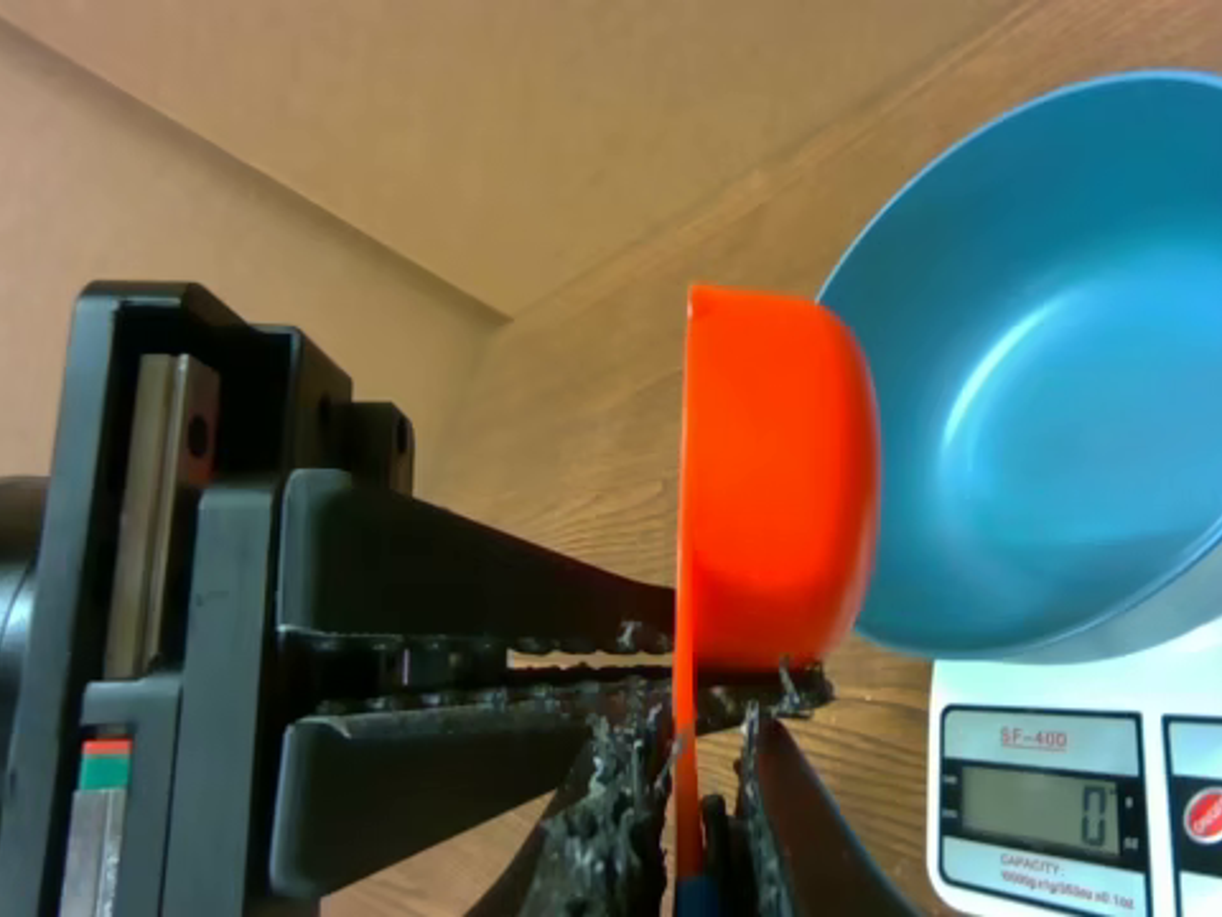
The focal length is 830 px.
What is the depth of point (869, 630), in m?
0.219
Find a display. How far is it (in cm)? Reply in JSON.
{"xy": [1019, 803], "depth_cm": 25.4}
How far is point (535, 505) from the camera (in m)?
0.674
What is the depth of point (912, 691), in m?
0.322
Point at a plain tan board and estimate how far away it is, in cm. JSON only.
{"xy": [510, 128], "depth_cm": 64.2}
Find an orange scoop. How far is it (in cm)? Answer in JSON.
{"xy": [777, 475], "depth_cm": 10.7}
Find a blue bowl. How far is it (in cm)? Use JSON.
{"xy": [1093, 289], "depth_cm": 27.4}
